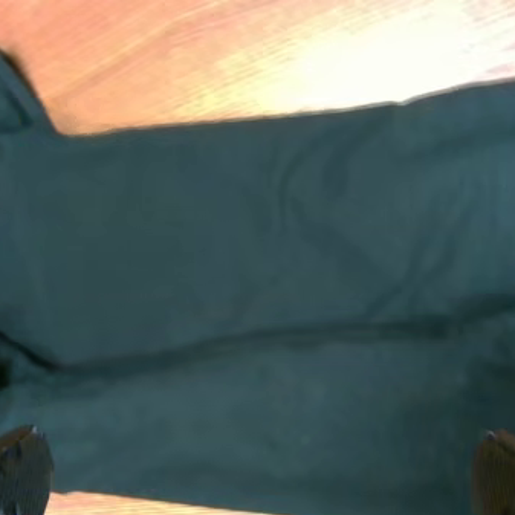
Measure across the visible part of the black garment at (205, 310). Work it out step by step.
Real size ≈ 29.7 cm
Edges: (196, 503), (214, 125)
Apparent size = sqrt((214 - 196)^2 + (503 - 125)^2) = 378 px
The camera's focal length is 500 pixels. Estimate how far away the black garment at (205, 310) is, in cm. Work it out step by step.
Depth = focal length * real size / apparent size = 500 * 29.7 / 378 = 39.3 cm
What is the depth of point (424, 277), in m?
0.328
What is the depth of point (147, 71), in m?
0.400
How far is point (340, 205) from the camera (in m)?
0.347
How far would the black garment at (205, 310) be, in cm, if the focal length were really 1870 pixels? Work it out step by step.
Depth = focal length * real size / apparent size = 1870 * 29.7 / 378 = 146.9 cm
